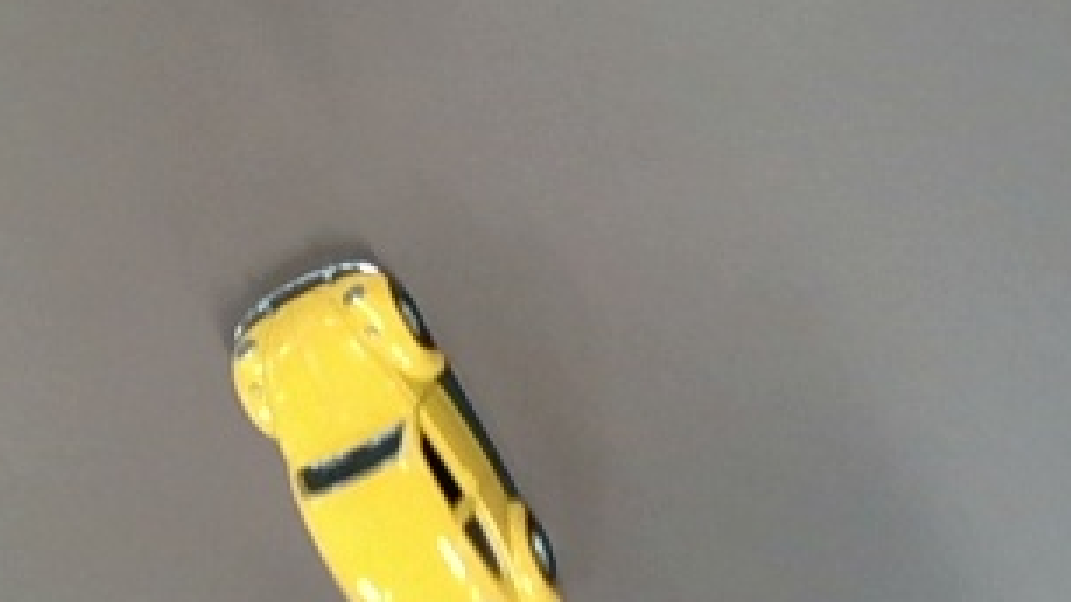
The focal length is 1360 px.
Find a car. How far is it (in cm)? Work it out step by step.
Pixel: (397, 481)
Edge pixels: (308, 530), (485, 430)
Size in pixels = sqrt((485 - 308)^2 + (530 - 430)^2) = 203 px
Actual size: about 5.0 cm
Distance = focal length * actual size / size in pixels = 1360 * 5.0 / 203 = 33.5 cm
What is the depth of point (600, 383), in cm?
32.7
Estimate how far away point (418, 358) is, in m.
0.319
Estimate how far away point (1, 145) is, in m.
0.342
